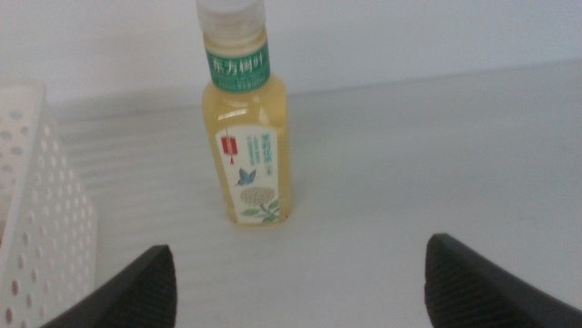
> Which way is the bottle from the gripper, left or right?
left
> Would moving the gripper 10 cm in its pointing direction leave it still before the bottle? (Y/N)
Y
> Does the TCP fall short of the white basket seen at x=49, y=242 after 20 cm along its heading? (Y/N)
N
> Give the horizontal offset in the image from the fingertips to the white basket. I need it in centimetres. Digits only. Positive means right.
-16
